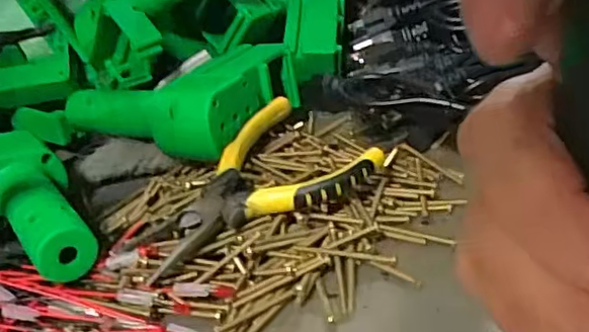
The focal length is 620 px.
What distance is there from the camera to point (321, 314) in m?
0.32

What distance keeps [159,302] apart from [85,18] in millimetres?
272

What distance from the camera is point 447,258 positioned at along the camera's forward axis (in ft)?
1.13

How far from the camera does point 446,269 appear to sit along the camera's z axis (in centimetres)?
33.5

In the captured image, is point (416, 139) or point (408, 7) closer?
point (416, 139)

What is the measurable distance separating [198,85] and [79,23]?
0.541ft

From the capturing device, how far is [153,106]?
0.41 m

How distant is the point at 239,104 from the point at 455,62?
0.569ft

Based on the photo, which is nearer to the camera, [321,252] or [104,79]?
[321,252]

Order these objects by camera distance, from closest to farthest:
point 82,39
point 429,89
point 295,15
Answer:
point 429,89, point 82,39, point 295,15

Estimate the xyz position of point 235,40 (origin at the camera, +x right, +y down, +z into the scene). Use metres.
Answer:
(-0.049, -0.104, 0.513)

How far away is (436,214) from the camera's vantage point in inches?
14.75

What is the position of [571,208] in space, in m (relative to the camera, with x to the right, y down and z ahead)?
(0.055, 0.008, 0.123)

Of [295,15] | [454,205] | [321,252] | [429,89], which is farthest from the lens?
[295,15]

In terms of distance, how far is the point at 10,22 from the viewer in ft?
1.85

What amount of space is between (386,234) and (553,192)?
0.24 meters

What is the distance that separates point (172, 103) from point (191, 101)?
0.01 metres

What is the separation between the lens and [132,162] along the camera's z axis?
44.1 centimetres

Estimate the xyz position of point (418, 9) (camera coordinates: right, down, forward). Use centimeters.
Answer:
(10.6, -13.4, 52.8)

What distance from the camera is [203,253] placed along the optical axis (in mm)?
348

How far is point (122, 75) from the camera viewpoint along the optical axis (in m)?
0.49

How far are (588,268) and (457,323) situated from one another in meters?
0.19

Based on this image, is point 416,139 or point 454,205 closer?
point 454,205
